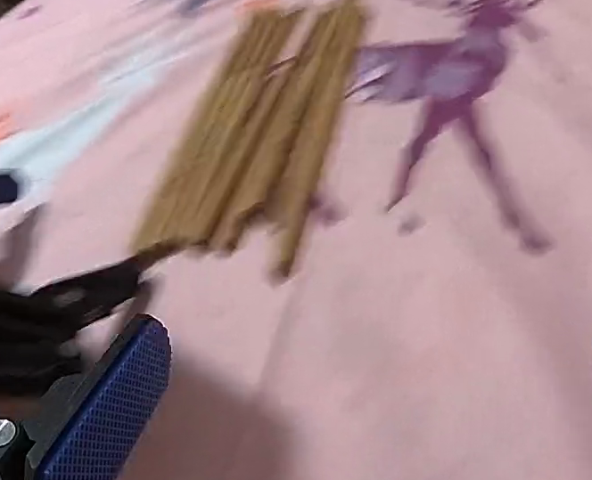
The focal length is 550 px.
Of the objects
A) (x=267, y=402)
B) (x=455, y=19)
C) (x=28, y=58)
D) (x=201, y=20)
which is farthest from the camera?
(x=28, y=58)

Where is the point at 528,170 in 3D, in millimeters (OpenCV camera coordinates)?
(94, -27, 208)

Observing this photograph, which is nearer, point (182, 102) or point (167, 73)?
point (182, 102)

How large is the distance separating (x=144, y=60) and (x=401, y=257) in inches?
9.96

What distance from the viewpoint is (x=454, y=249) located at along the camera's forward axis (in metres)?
0.20

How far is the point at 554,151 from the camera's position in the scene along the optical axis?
0.21 metres

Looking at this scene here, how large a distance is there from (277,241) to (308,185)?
3.1 centimetres

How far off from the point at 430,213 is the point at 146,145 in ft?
0.54

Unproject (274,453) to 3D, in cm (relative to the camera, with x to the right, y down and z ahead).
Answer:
(-0.9, 6.9, 16.7)

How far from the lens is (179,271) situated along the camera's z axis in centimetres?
22.8

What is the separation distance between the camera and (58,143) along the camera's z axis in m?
0.32

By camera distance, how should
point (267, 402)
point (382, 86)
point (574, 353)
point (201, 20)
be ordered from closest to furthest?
1. point (574, 353)
2. point (267, 402)
3. point (382, 86)
4. point (201, 20)

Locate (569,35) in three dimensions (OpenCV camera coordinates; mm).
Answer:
(148, -111, 257)

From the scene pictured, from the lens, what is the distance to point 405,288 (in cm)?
19.2

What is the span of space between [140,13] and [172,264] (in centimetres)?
28.4

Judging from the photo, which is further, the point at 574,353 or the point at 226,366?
the point at 226,366

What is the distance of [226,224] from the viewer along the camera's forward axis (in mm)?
235

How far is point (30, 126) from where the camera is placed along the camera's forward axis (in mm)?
346

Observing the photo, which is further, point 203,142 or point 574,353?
point 203,142

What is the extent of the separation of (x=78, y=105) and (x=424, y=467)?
0.31 metres

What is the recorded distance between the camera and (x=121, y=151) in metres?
0.30

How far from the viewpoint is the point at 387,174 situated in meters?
0.23

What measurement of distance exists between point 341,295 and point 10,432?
13.9 centimetres
